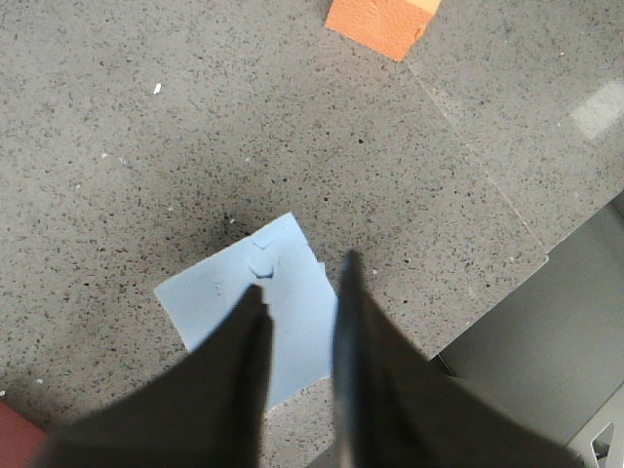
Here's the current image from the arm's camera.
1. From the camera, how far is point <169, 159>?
about 11.9 inches
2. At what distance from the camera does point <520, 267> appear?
about 12.8 inches
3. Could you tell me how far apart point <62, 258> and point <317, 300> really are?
about 7.0 inches
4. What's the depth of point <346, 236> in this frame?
about 12.3 inches
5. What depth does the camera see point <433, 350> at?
about 12.1 inches
